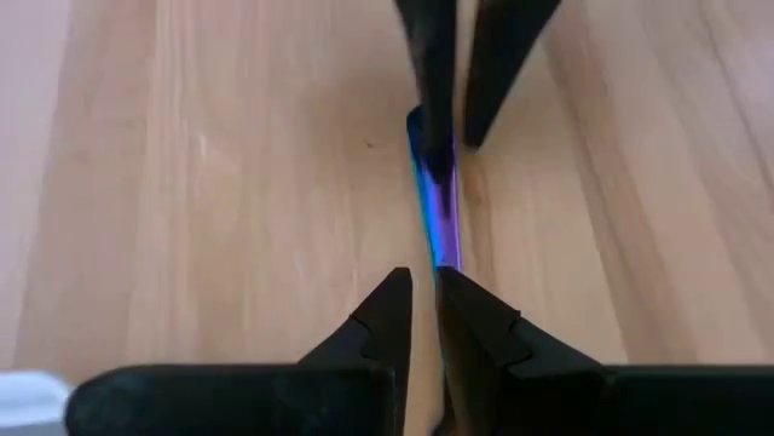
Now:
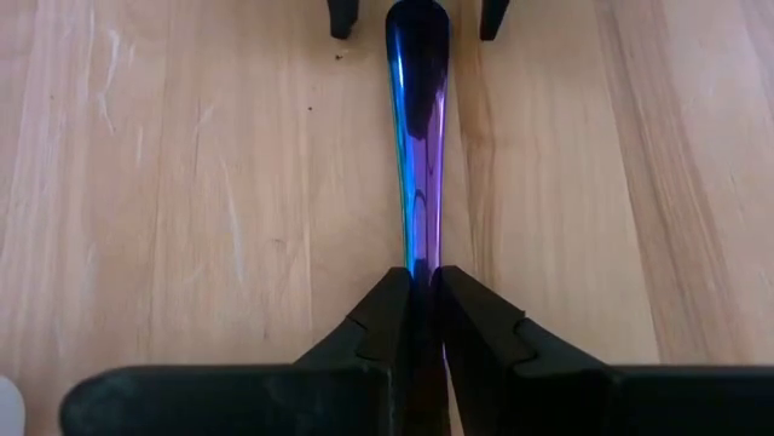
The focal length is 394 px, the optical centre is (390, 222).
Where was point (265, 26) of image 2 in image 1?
[314, 124]
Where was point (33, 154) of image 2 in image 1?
[148, 228]
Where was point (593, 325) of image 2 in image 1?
[574, 336]
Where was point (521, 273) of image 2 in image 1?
[517, 299]
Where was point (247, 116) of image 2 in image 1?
[304, 192]
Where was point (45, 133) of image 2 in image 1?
[156, 212]
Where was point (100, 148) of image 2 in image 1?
[197, 221]
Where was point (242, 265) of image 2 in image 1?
[307, 304]
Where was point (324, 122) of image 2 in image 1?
[362, 194]
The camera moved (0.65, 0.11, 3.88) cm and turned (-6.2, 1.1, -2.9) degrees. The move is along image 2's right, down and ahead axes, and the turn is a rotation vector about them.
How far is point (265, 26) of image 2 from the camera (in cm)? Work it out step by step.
Match in image 1: (314, 124)
Lens distortion: small
Without the rotation = (314, 124) rotated by (6.2, -1.1, 2.9) degrees = (310, 73)
Parallax in y = 73 - 26 = 47 px
Pixels from centre = 73 - 222 = -149 px
Depth = (focal length * move down - pixels from centre * move ahead) / parallax = (394 * 0.11 - (-149) * 3.88) / 47 = (43.34 - (-578.12)) / 47 = 621.46 / 47 = 13.2 cm
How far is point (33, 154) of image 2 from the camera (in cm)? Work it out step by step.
Match in image 1: (148, 228)
Lens distortion: small
Without the rotation = (148, 228) rotated by (6.2, -1.1, 2.9) degrees = (137, 172)
Parallax in x = 137 - 33 = 104 px
Pixels from centre = 137 - 390 = -253 px
Depth = (focal length * move right - pixels from centre * move ahead) / parallax = (394 * 0.65 - (-253) * 3.88) / 104 = (256.1 - (-981.64)) / 104 = 1237.74 / 104 = 11.9 cm
